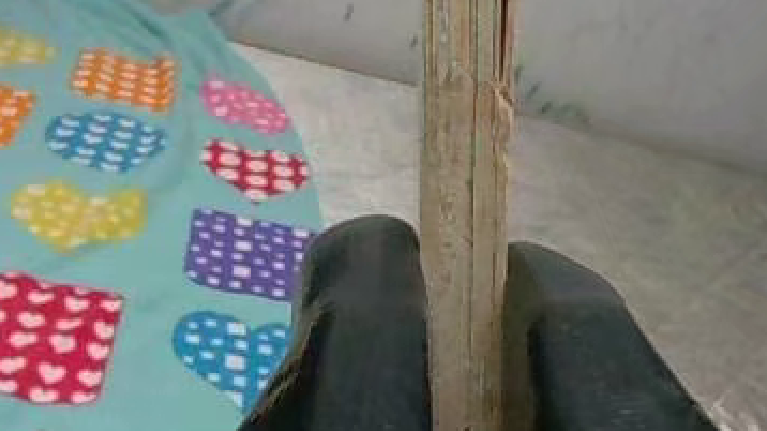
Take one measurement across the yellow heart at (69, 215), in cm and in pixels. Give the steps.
Physical size ~ 11.8 cm
Opposite edges: (13, 215), (144, 215)
Apparent size = 144 - 13 = 131 px
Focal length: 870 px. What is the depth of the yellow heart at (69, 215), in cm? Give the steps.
Depth = focal length * physical size / apparent size = 870 * 11.8 / 131 = 78.4 cm
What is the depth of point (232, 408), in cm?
66.1
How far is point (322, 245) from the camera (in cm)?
9.9
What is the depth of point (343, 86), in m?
1.346
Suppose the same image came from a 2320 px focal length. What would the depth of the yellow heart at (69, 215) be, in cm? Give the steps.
Depth = focal length * physical size / apparent size = 2320 * 11.8 / 131 = 209.0 cm
